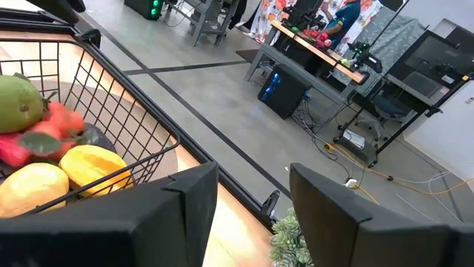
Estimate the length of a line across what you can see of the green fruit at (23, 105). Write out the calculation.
Physical size ≈ 7.1 cm
Edges: (23, 79), (23, 130)
Size in the image = 130 - 79 = 51 px
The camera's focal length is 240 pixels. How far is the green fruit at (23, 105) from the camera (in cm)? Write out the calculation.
Distance = focal length × physical size / size in the image = 240 × 7.1 / 51 = 33.4 cm
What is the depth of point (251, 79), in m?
3.091
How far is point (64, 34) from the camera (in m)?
0.630
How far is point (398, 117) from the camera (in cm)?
325.5
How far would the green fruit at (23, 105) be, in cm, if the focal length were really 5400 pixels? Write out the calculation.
Distance = focal length × physical size / size in the image = 5400 × 7.1 / 51 = 751.8 cm
